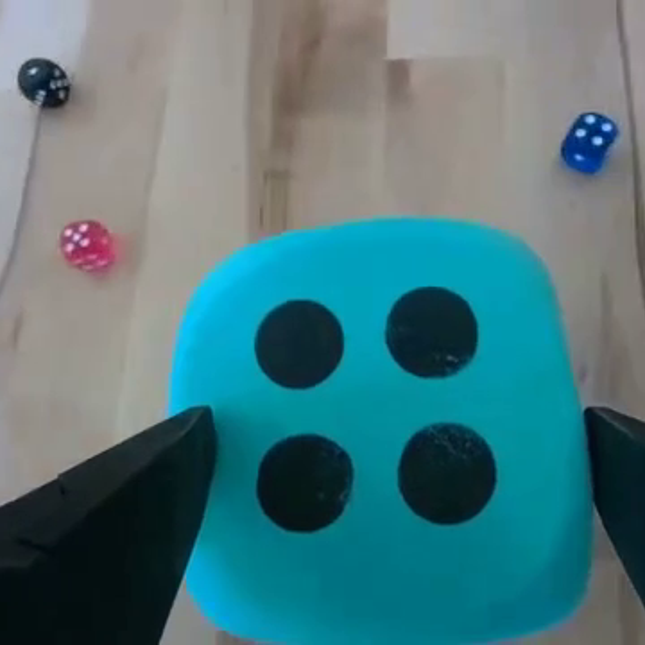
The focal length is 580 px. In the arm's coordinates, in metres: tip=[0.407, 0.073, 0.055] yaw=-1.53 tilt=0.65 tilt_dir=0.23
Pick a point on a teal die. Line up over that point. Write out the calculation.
Teal die: pixel (373, 364)
Spot straight below the gripper: (402, 429)
Gap right in the image ≈ -0.005 m
Gap up in the image ≈ 0.012 m
Image right, in the arm's axes = (cos(yaw), sin(yaw)) = (cos(-1.53), sin(-1.53)) = (0.041, -0.999)
Image up, in the arm's axes = (-sin(yaw), cos(yaw)) = (0.999, 0.041)
Move = gap right × image right + gap up × image up = -0.005 × (0.041, -0.999) + 0.012 × (0.999, 0.041) = (0.012, 0.005) m
Goal = tip + move = (0.407, 0.073) + (0.012, 0.005) = (0.419, 0.078) m
Length of the move = √(0.012² + 0.005²) = 0.013 m
Lined up before the move (within 0.02 m)? 0.013 < 0.02, so yes
